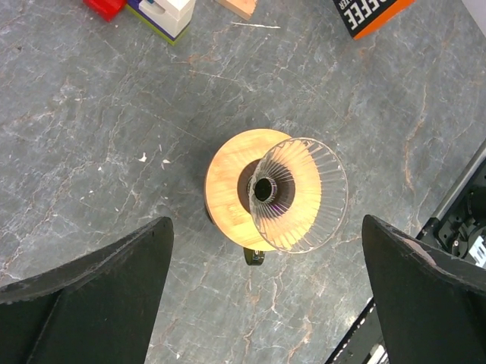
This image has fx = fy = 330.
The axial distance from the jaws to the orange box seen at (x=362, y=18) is 38.7 cm.
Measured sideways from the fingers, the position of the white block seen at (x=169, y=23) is 10.5 cm left.
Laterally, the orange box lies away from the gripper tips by 13.4 cm right.
